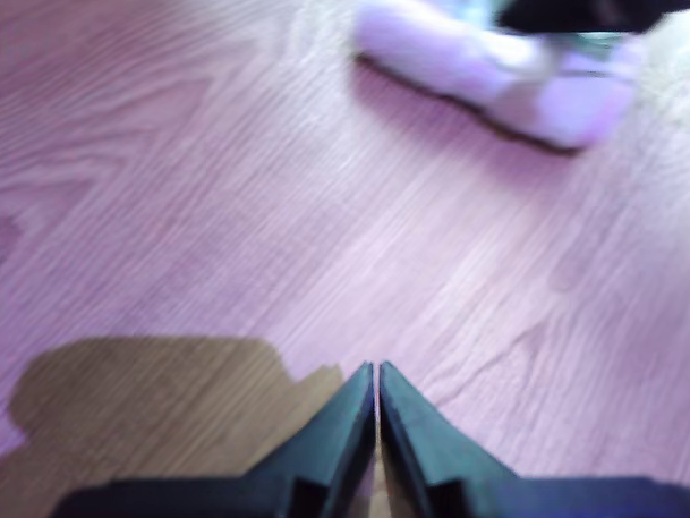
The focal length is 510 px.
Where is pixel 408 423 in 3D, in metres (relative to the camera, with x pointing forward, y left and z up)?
(0.096, -0.012, -0.031)

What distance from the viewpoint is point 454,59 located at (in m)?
0.24

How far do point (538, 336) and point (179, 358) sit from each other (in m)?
0.14

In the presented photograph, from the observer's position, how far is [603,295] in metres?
0.21

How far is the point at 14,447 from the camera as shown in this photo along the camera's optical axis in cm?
15.7

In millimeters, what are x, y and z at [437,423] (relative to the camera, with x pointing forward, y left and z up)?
(96, -18, -31)

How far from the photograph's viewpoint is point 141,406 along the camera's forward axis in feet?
0.55

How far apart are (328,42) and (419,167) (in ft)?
0.28

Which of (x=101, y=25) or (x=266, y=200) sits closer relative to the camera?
(x=266, y=200)

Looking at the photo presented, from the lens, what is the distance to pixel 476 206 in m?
0.23

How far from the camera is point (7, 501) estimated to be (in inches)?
5.91

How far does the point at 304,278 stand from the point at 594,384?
0.390 feet

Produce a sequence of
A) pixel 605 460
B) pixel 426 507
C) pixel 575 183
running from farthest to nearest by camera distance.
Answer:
1. pixel 575 183
2. pixel 605 460
3. pixel 426 507

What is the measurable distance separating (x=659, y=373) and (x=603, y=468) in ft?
0.16

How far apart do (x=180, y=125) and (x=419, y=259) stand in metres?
0.12

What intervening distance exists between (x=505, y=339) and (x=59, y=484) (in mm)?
158

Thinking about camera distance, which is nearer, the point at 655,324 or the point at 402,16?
the point at 655,324

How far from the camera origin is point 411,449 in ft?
0.28

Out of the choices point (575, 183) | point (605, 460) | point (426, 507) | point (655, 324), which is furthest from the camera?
point (575, 183)

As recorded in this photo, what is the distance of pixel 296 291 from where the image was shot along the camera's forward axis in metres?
0.20

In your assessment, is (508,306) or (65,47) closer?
(508,306)

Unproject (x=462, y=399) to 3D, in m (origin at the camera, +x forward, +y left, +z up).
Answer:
(0.184, -0.043, -0.051)

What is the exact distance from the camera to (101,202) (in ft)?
0.66
